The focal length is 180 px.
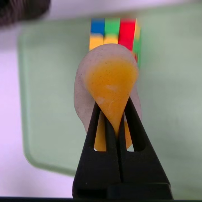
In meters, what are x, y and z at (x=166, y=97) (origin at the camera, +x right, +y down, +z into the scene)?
(0.092, -0.005, 0.258)

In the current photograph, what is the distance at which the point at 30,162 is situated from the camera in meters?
0.35

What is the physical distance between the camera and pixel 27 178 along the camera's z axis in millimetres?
377

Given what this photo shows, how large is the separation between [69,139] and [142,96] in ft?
0.49

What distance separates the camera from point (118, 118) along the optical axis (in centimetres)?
9.4

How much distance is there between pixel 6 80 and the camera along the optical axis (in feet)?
1.20

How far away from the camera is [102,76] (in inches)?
3.94

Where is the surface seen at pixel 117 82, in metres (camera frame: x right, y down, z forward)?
(0.009, -0.010, 0.099)

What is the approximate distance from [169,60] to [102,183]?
0.23m

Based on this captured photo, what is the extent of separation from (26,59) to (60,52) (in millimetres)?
76

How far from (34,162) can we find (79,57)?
0.737ft

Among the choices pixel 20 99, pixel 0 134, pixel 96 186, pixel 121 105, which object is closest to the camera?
pixel 96 186

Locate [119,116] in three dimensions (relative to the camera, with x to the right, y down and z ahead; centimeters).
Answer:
(1.0, 0.8, 9.4)

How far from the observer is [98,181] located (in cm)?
6.5

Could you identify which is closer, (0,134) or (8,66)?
(8,66)

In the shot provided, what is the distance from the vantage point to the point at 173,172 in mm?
266

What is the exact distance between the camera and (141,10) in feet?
0.83

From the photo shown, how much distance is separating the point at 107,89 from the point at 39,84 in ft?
0.87

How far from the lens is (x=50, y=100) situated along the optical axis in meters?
0.33

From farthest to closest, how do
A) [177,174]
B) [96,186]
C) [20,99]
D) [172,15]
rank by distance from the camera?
[20,99] > [177,174] > [172,15] > [96,186]

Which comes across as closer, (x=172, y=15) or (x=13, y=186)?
(x=172, y=15)

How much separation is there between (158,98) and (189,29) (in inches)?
3.82

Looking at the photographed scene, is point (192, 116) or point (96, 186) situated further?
point (192, 116)
